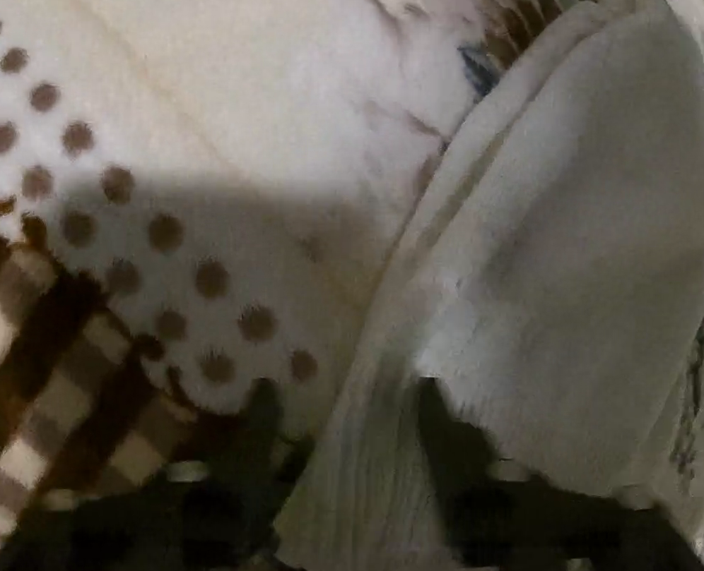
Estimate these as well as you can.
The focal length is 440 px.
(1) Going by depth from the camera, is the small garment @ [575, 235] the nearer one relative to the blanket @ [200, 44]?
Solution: No
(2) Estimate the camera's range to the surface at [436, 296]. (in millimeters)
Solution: 136 mm
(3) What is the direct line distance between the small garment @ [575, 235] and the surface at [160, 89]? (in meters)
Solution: 0.163 m
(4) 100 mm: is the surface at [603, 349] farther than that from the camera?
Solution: Yes
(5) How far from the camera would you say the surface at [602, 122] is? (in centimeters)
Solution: 17.2 cm
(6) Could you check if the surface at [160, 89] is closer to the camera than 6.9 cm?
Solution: No
